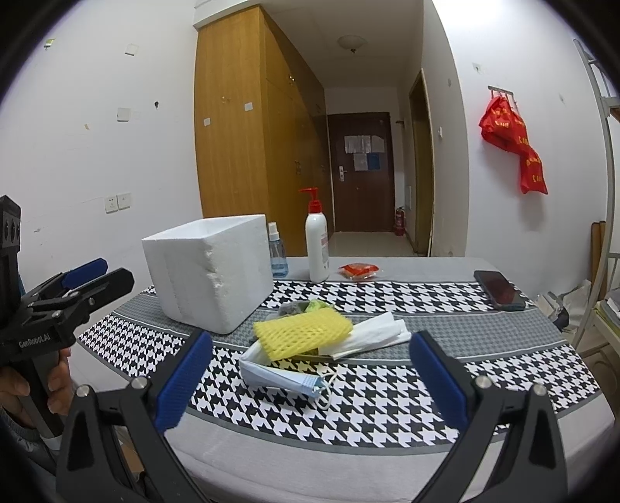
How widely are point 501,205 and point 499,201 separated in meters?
0.031

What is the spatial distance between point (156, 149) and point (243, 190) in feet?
2.263

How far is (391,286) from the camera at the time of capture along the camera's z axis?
0.464 meters

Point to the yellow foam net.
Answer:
[302, 332]

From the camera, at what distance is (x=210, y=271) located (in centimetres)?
31.4

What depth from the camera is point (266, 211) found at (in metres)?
1.575

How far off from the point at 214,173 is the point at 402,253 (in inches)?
92.21

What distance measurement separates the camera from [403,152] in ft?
10.644

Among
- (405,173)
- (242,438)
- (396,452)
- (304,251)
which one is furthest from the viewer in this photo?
(405,173)

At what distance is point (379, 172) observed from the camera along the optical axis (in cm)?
357.4

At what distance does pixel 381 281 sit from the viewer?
48.9 centimetres

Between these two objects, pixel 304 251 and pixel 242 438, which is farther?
pixel 304 251

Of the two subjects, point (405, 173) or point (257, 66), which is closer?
point (257, 66)

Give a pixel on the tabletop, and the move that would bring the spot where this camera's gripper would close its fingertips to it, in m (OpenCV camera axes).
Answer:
(485, 368), offset (0.222, 0.098, 0.089)

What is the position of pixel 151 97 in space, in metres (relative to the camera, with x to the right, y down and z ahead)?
(-1.026, -1.071, 0.983)

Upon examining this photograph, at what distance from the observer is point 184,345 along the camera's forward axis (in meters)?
0.089

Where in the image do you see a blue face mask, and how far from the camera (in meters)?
(282, 377), 0.212 meters

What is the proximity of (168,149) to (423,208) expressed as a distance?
2685 mm

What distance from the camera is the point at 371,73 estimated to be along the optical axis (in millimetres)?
2608

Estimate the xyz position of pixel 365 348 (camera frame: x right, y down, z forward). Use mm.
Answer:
(73, 113, 293)
